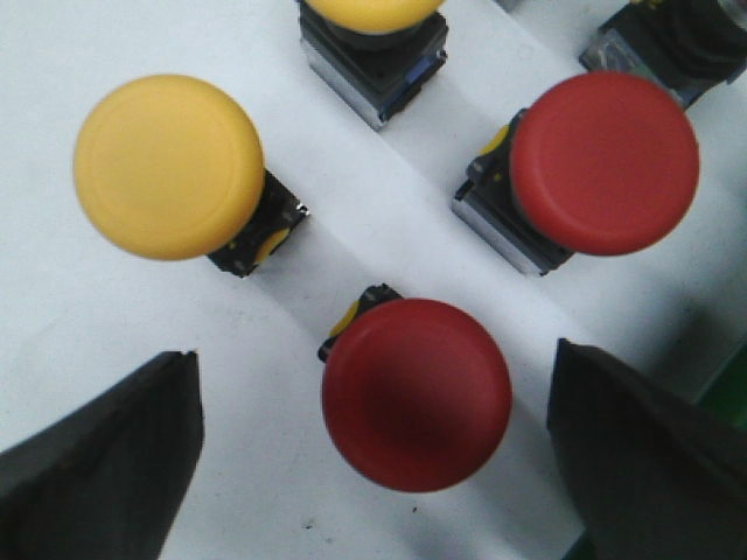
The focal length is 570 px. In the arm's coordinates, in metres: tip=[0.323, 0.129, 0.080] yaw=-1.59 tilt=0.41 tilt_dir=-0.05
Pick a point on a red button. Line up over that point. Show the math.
Red button: pixel (416, 387)
Where the gripper would land: (372, 419)
Gap right in the picture ≈ 0.008 m
Gap up in the picture ≈ 0.007 m
Picture right, in the arm's axes = (cos(yaw), sin(yaw)) = (cos(-1.59), sin(-1.59)) = (-0.019, -1.000)
Picture up, in the arm's axes = (-sin(yaw), cos(yaw)) = (1.000, -0.019)
Move = gap right * picture right + gap up * picture up = 0.008 * (-0.019, -1.000) + 0.007 * (1.000, -0.019) = (0.007, -0.008) m
Target = tip + move = (0.323, 0.129) + (0.007, -0.008) = (0.330, 0.121) m
Distance to move = sqrt(0.007^2 + (-0.008)^2) = 0.011 m
Lined up before moving (within 0.02 m)? 0.011 < 0.02, so yes
